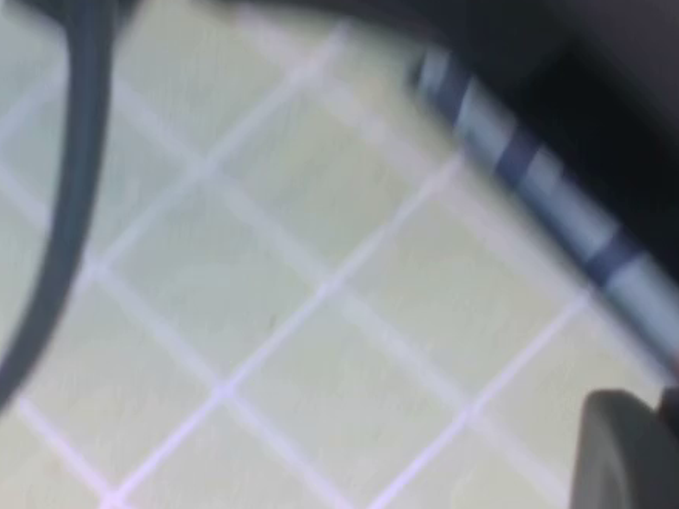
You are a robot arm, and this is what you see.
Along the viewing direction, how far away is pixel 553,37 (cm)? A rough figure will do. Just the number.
22
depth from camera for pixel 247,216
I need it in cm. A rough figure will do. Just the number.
26
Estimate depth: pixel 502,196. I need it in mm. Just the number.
256
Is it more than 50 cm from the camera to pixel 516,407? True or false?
false
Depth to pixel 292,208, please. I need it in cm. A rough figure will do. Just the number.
26
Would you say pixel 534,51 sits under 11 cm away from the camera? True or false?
false
